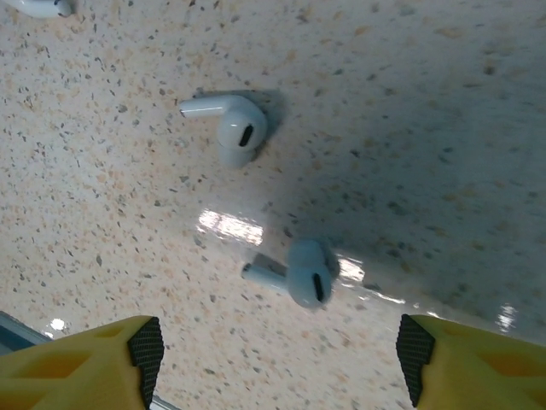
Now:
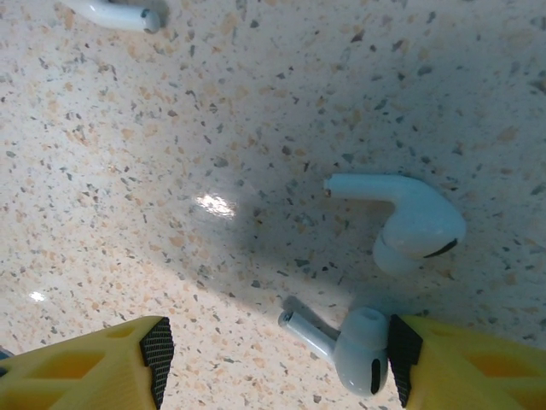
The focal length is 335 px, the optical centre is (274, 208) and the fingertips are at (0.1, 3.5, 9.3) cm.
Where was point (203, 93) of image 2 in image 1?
[105, 58]
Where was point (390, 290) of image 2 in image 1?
[244, 190]
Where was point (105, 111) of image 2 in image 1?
[44, 82]
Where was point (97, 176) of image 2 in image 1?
[43, 135]
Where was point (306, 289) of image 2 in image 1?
[190, 200]
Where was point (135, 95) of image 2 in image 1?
[62, 66]
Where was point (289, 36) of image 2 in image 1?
[152, 8]
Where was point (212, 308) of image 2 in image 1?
[130, 231]
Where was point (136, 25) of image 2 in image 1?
[53, 11]
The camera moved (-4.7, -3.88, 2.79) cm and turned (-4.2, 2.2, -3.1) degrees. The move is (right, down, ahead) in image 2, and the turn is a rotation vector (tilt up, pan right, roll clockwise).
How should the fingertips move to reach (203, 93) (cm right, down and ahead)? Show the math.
Match in image 1: (105, 58)
Lens distortion: small
Without the rotation = (105, 58) rotated by (4.2, -2.2, 3.1) degrees = (91, 14)
Disparity in x = 91 - 203 = -112 px
Pixels from centre = 91 - 274 = -183 px
Depth = (focal length * move right - pixels from centre * move ahead) / disparity = (335 * (-4.7) - (-183) * 2.79) / (-112) = (-1574.5 - (-510.57)) / (-112) = -1063.93 / (-112) = 9.5 cm
Right of the camera = (x - centre x) * depth / focal length = (203 - 274) * 9.5 / 335 = -2.0 cm
Down from the camera = (y - centre y) * depth / focal length = (93 - 208) * 9.5 / 335 = -3.3 cm
Offset = (right, down, depth) - fingertips = (-2.0, -3.3, 9.5) - (0.1, 3.5, 9.3) = (-2.1, -6.8, 0.2) cm
Would the fingertips close on that exact spot? no
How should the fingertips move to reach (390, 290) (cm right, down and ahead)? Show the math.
Match in image 1: (244, 190)
Lens distortion: small
Without the rotation = (244, 190) rotated by (4.2, -2.2, 3.1) degrees = (232, 163)
Disparity in x = 232 - 390 = -158 px
Pixels from centre = 232 - 274 = -42 px
Depth = (focal length * move right - pixels from centre * move ahead) / disparity = (335 * (-4.7) - (-42) * 2.79) / (-158) = (-1574.5 - (-117.18)) / (-158) = -1457.32 / (-158) = 9.2 cm
Right of the camera = (x - centre x) * depth / focal length = (390 - 274) * 9.2 / 335 = 3.2 cm
Down from the camera = (y - centre y) * depth / focal length = (290 - 208) * 9.2 / 335 = 2.3 cm
Offset = (right, down, depth) - fingertips = (3.2, 2.3, 9.2) - (0.1, 3.5, 9.3) = (3.1, -1.2, -0.1) cm
Would the fingertips close on that exact spot? maybe
